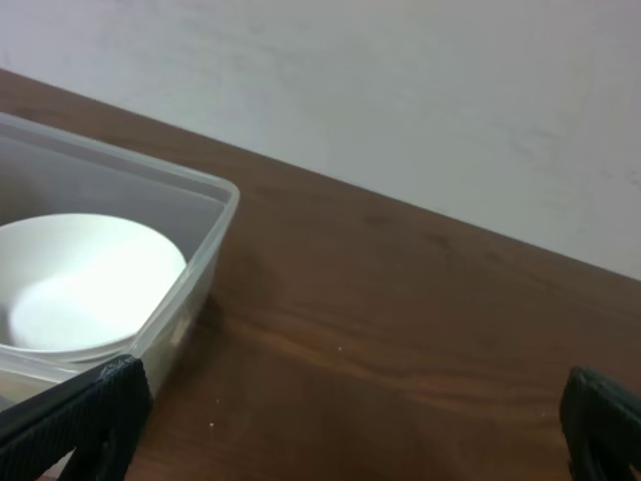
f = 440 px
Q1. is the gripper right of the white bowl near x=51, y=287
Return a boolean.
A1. True

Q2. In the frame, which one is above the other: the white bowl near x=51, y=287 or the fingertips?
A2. The white bowl near x=51, y=287

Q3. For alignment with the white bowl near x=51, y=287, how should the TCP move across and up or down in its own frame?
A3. Left 17.9 centimeters, down 6.3 centimeters

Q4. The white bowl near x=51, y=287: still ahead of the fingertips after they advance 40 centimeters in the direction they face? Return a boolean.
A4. False

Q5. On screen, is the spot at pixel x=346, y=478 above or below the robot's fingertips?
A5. Below

